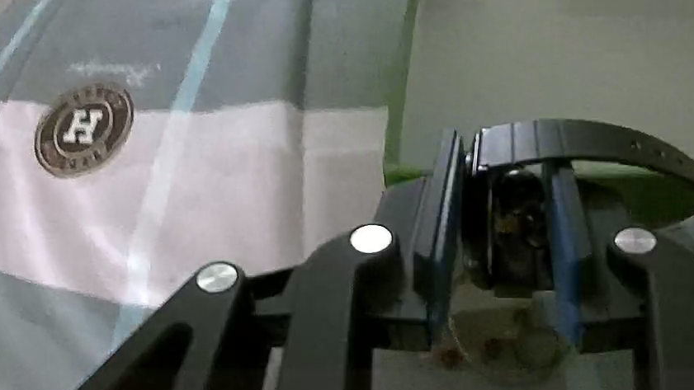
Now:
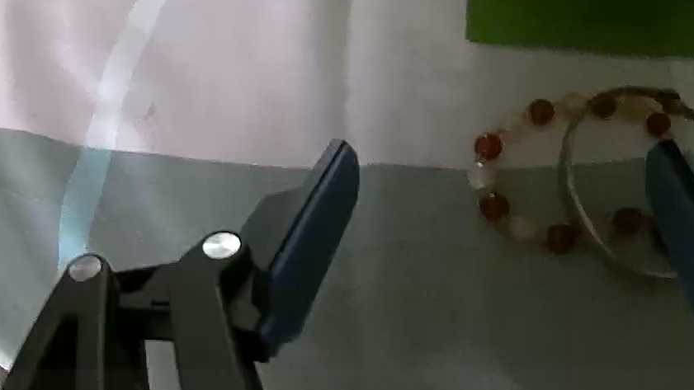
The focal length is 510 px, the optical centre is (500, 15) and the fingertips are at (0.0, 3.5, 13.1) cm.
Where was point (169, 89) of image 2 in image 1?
[181, 263]
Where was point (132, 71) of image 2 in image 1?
[152, 250]
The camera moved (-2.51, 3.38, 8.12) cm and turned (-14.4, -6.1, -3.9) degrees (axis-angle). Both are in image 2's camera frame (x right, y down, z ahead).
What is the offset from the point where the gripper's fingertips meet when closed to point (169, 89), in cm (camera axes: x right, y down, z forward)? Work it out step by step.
Match in image 1: (181, 263)
Lens distortion: too large to triangulate
Estimated depth ~ 14.7 cm
Right of the camera ~ -11.4 cm
Down from the camera ~ 2.6 cm
Offset = (right, down, depth) - fingertips = (-11.4, 2.6, 14.7) - (0.0, 3.5, 13.1) = (-11.4, -0.9, 1.6) cm
Would the fingertips close on that exact spot? no
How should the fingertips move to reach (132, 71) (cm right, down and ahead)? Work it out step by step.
Match in image 1: (152, 250)
Lens distortion: too large to triangulate
Estimated depth ~ 14.9 cm
Right of the camera ~ -13.4 cm
Down from the camera ~ 2.0 cm
Offset = (right, down, depth) - fingertips = (-13.4, 2.0, 14.9) - (0.0, 3.5, 13.1) = (-13.4, -1.5, 1.8) cm
Would the fingertips close on that exact spot? no
